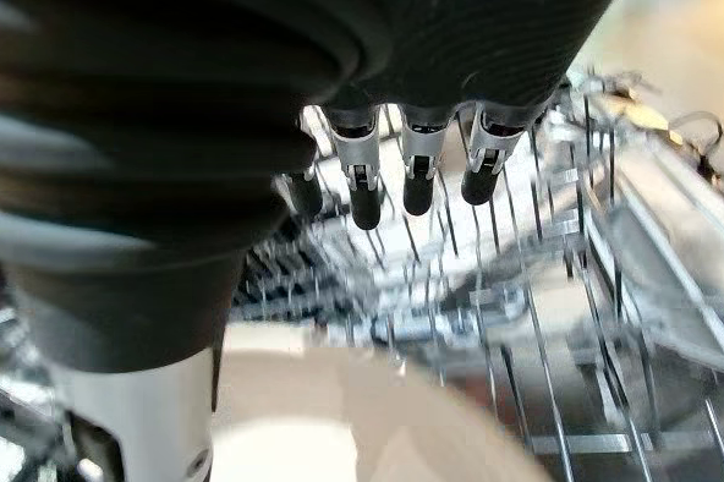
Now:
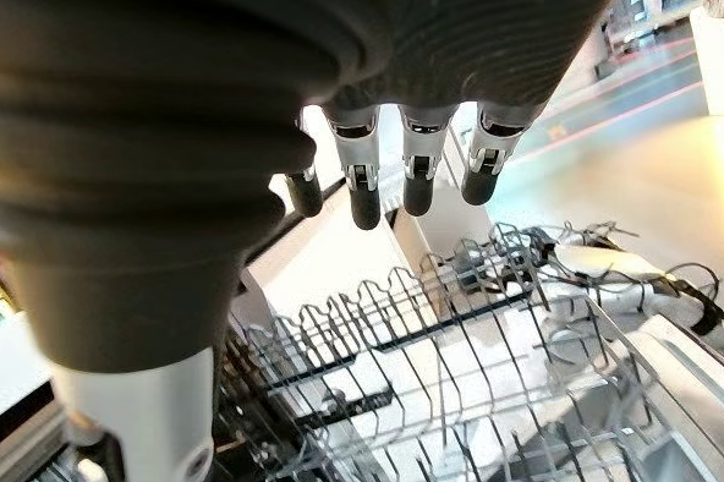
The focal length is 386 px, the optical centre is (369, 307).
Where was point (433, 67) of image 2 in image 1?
on the gripper
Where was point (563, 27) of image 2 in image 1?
on the gripper
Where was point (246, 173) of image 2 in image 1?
on the gripper
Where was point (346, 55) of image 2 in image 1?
on the gripper
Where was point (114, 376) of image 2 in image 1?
on the gripper
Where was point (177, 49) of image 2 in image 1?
on the gripper
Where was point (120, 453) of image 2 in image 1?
on the gripper
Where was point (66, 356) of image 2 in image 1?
on the gripper
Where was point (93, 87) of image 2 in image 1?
on the gripper
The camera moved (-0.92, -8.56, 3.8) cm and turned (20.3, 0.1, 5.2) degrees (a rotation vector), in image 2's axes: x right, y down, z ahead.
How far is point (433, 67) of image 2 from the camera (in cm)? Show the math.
In image 1: it moves with the camera, so can't triangulate
Depth by eye ≈ 7.8 cm
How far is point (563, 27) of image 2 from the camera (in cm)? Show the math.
In image 1: it moves with the camera, so can't triangulate
Depth by eye ≈ 7.0 cm
